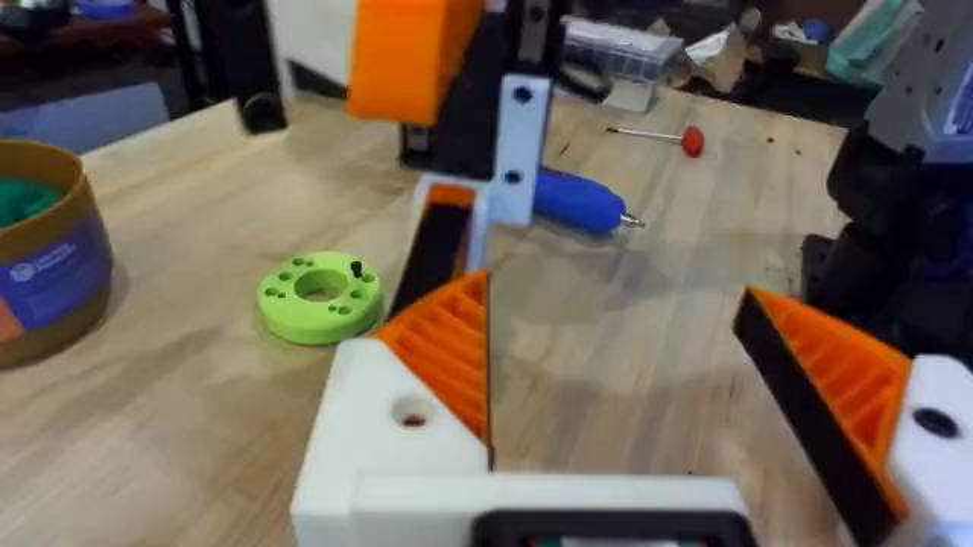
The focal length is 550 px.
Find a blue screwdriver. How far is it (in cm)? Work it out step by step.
Pixel: (575, 202)
Edge pixels: (580, 228), (597, 182)
Size in the image = √((597 − 580)² + (228 − 182)²) = 49 px
Physical size ≈ 4.5 cm
Distance from the camera = focal length × physical size / size in the image = 550 × 4.5 / 49 = 50.5 cm
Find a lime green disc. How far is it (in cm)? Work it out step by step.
Pixel: (320, 297)
Edge pixels: (257, 298), (382, 298)
Size in the image = 382 − 257 = 125 px
Physical size ≈ 8.7 cm
Distance from the camera = focal length × physical size / size in the image = 550 × 8.7 / 125 = 38.3 cm
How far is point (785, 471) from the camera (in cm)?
33.8
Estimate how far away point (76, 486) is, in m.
0.292
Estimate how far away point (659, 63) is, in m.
0.756
